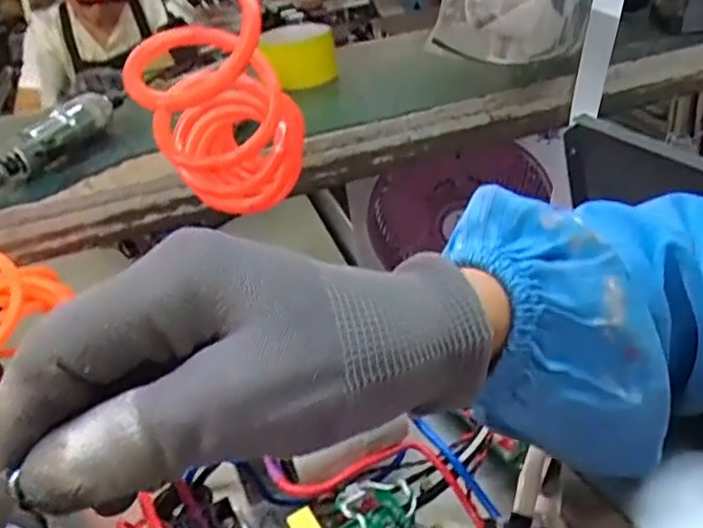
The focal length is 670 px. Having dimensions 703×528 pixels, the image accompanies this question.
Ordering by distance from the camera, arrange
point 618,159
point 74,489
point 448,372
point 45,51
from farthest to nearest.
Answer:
point 45,51
point 618,159
point 448,372
point 74,489

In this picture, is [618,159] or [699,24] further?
[699,24]

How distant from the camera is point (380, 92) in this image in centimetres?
106.8

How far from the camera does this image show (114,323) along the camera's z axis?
179mm

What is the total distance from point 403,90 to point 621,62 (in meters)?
0.371

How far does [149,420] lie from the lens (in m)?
0.175

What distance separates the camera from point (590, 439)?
0.251 meters

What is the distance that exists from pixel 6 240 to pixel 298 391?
22.17 inches

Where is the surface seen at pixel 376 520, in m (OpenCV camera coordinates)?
(0.015, 0.149, 0.390)

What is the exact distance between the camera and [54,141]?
692mm

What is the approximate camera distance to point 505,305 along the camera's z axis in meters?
0.226

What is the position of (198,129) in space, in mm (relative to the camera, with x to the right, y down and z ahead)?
(-100, -88, 449)

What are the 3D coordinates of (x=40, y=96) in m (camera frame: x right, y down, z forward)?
(-0.801, -0.432, 1.796)

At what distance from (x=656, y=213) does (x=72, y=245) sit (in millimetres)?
553

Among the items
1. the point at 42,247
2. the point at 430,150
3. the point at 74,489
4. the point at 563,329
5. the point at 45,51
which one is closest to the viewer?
the point at 74,489

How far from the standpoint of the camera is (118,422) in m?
0.176

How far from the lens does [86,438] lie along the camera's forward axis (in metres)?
0.176

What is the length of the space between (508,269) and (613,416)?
0.068 m

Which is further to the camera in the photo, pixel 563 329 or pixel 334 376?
pixel 563 329

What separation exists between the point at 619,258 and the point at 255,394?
0.459 ft

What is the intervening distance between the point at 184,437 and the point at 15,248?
554mm

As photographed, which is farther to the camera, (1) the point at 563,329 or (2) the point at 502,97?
(2) the point at 502,97

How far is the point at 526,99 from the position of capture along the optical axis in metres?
0.732
